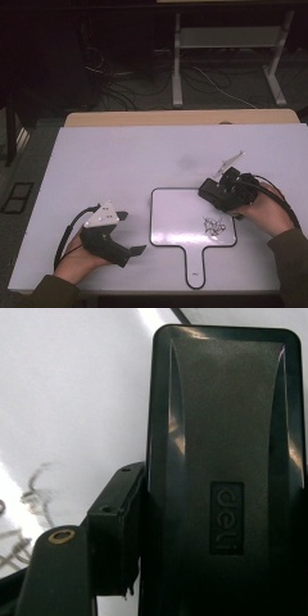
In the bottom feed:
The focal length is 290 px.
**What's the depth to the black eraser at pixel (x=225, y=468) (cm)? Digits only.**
7.4

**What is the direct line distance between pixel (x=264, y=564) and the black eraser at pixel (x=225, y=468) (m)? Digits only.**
0.026

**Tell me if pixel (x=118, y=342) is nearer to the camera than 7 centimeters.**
No.

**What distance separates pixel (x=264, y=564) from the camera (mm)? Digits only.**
69

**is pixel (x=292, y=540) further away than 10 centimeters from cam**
No.

